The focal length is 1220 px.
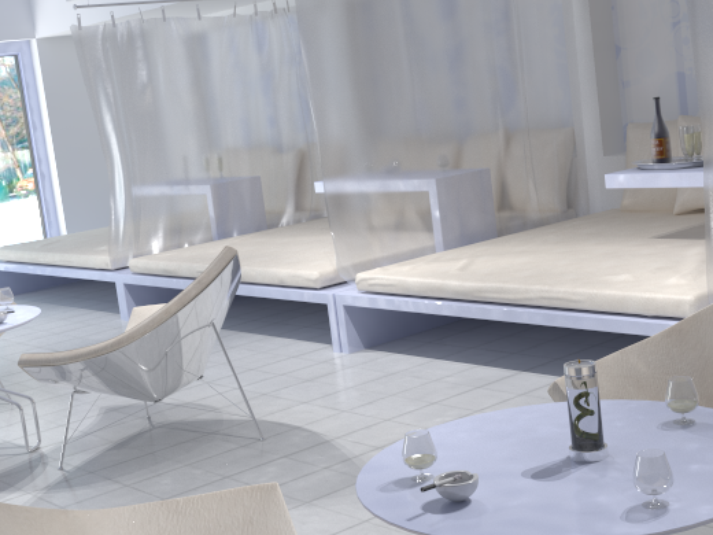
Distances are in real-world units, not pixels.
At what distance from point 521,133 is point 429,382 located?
6.71 ft

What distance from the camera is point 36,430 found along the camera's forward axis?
16.3 feet

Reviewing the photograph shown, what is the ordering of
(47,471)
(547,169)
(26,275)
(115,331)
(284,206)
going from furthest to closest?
(26,275) → (284,206) → (115,331) → (547,169) → (47,471)

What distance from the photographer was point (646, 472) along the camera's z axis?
204cm

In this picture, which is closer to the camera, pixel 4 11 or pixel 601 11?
pixel 601 11

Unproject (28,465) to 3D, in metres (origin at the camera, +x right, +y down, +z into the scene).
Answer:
(-1.27, 0.77, 4.73)

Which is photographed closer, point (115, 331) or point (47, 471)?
point (47, 471)

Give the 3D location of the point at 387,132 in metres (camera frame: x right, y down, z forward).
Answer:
(0.16, -0.68, 6.13)

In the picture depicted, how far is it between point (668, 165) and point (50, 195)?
21.4 ft

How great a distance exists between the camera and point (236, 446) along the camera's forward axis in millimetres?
4627

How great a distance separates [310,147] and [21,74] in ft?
10.4

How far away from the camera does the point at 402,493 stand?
229 cm

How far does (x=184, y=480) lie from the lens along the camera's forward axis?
4291 mm

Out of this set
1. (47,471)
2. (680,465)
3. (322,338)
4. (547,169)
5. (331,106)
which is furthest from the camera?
(547,169)

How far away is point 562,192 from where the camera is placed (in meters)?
7.02

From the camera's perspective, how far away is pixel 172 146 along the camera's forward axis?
25.8 ft

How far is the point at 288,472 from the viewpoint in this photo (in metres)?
4.24

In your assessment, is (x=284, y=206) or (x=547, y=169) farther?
(x=284, y=206)

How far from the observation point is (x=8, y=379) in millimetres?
6376

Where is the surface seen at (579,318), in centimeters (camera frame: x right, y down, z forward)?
(87, 20, 476)

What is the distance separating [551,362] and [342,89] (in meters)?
1.71

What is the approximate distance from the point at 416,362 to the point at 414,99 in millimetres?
1459

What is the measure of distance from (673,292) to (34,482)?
8.05 ft
